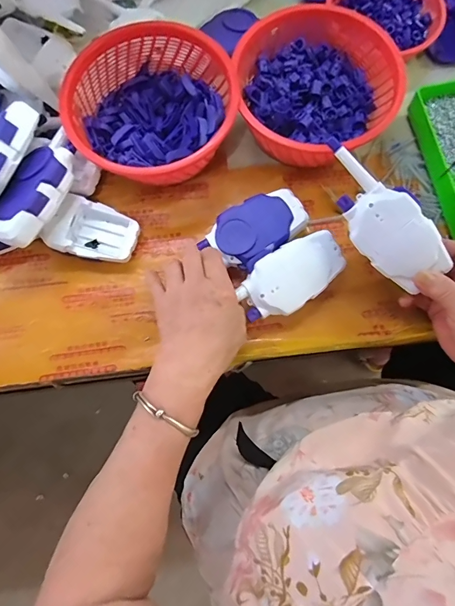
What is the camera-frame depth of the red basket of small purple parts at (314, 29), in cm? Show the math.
Opposite edges: (236, 77), (407, 78)
Real size across the line of sight: about 19.6 cm
Size in pixels = sqrt((407 - 236)^2 + (78 - 77)^2) = 171 px
Focal length: about 380 px
Distance from the camera = focal length * real size / size in pixels = 380 * 19.6 / 171 = 43.6 cm
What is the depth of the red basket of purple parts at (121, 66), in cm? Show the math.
Opposite edges: (58, 99), (240, 99)
Real size across the line of sight: about 20.6 cm
Size in pixels = 240 - 58 = 182 px
Distance from the camera = focal length * real size / size in pixels = 380 * 20.6 / 182 = 43.0 cm
